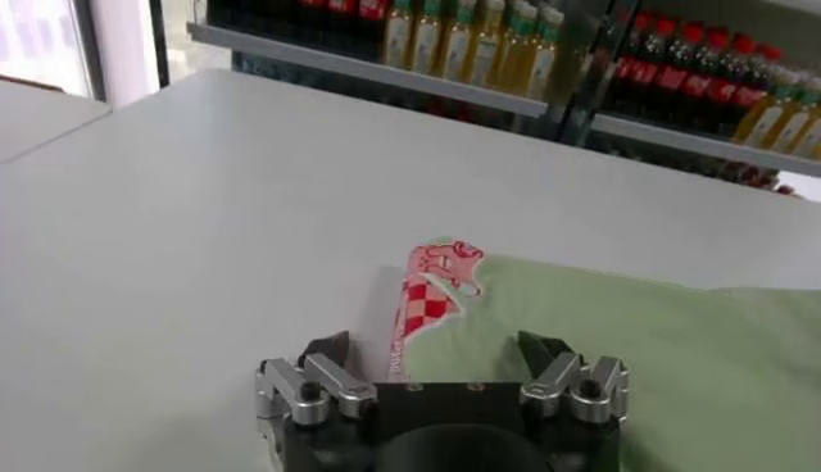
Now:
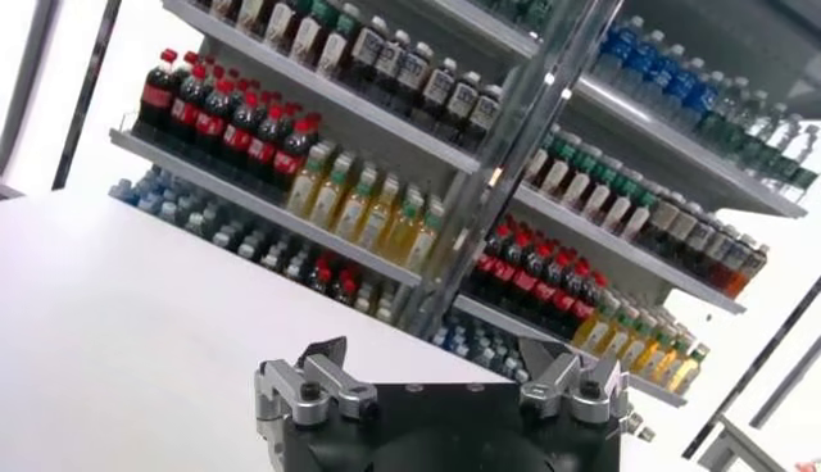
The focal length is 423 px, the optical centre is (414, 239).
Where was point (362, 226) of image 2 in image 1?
[471, 60]
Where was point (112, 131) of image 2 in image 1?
[189, 26]
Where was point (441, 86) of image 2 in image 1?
out of view
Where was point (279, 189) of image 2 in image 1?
[371, 42]
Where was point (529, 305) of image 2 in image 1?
[677, 107]
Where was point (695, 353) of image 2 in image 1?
out of view
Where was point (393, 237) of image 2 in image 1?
[507, 65]
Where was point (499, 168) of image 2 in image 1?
out of view
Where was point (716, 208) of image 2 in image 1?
out of view
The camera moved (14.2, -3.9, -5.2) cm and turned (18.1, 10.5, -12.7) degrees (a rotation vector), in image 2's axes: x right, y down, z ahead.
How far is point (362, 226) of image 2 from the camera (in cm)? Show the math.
Same point in image 1: (471, 60)
Lens distortion: small
Without the rotation = (471, 60) rotated by (-18.1, -10.5, 12.7) degrees = (412, 211)
Parallax in x = 412 - 362 = 50 px
Pixels from centre = 412 - 414 = -2 px
Depth = (focal length × move right - pixels from centre × move ahead) / parallax = (423 × 14.2 - (-2) × (-5.2)) / 50 = (6006.6 - 10.4) / 50 = 5996.2 / 50 = 119.9 cm
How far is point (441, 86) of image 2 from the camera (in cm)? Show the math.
Same point in image 1: out of view, so can't triangulate
Estimated depth ≈ 112.9 cm
